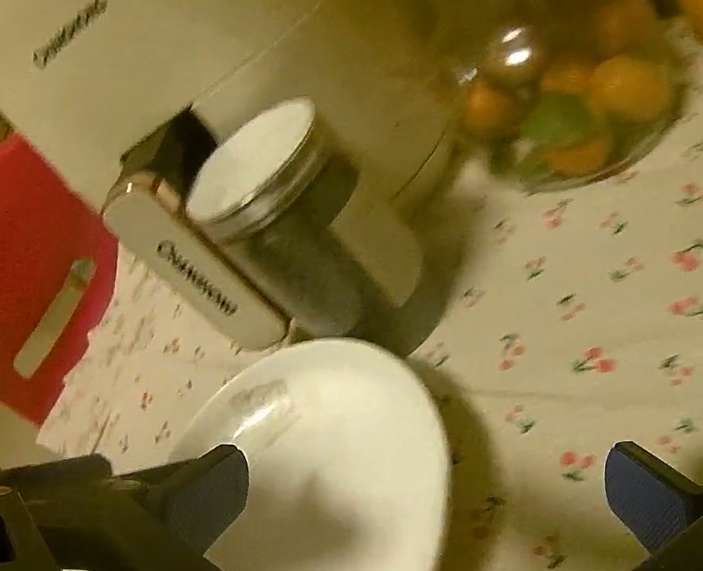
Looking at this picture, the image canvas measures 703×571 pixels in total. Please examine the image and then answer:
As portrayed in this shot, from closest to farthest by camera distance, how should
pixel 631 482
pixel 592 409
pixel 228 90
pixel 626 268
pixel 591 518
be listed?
pixel 631 482 < pixel 591 518 < pixel 592 409 < pixel 626 268 < pixel 228 90

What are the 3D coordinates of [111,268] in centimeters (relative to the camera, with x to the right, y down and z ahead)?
(-30.4, -2.3, 70.9)

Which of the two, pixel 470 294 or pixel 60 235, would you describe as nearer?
pixel 470 294

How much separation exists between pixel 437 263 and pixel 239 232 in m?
0.124

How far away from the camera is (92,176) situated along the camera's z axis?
1.034 feet

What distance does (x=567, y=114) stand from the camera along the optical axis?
0.902 feet

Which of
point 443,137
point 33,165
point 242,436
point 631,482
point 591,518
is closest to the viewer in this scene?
point 631,482

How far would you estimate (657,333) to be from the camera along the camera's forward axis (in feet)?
0.723

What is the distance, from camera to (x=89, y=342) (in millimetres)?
662

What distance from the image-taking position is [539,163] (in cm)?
30.1

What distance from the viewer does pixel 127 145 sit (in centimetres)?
29.4

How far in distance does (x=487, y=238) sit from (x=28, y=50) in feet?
0.863

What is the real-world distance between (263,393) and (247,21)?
18.8cm

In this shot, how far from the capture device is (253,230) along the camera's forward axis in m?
0.238

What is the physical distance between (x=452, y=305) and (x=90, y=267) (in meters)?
0.556

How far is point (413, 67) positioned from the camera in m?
0.314

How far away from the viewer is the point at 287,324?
0.305 metres

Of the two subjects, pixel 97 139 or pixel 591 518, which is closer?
pixel 591 518

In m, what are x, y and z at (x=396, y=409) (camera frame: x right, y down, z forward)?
(0.019, 0.053, 0.251)

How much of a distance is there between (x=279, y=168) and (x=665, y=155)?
0.196m

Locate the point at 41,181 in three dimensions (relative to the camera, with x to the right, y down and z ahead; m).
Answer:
(-0.374, -0.125, 0.638)

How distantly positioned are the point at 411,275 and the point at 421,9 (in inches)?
5.62

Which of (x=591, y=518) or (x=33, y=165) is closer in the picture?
(x=591, y=518)
